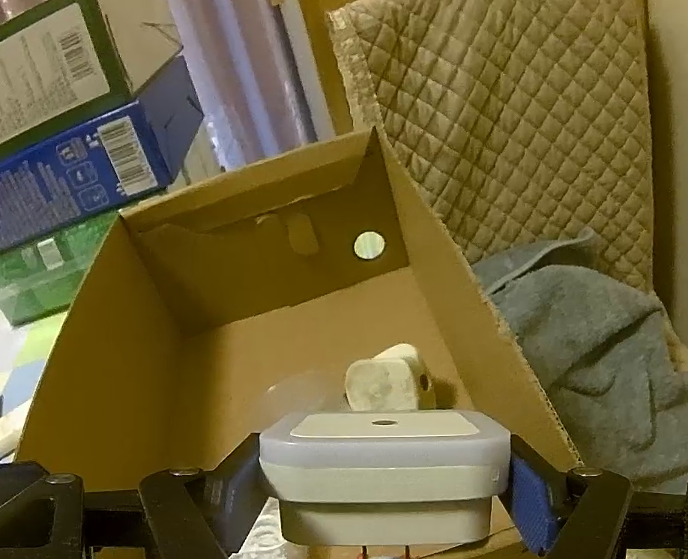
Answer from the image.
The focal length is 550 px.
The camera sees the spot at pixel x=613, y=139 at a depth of 69.5 centimetres.
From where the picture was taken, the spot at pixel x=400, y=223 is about 44.3 centimetres away.
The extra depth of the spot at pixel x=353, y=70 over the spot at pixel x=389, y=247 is 16.9 centimetres.
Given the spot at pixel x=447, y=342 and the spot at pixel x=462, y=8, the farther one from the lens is the spot at pixel x=462, y=8.
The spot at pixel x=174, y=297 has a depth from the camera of 45.5 centimetres.
